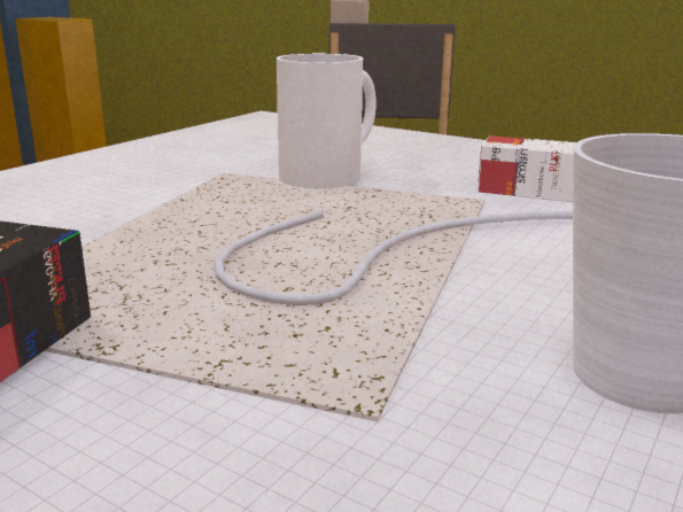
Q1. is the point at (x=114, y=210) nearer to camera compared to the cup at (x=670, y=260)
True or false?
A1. false

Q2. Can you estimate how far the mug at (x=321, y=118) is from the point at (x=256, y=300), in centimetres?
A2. Roughly 24 cm in a straight line.

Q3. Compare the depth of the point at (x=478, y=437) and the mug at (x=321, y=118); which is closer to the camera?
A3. The point at (x=478, y=437) sits closer.

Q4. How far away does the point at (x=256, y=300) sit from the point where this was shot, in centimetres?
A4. It's about 40 cm away.

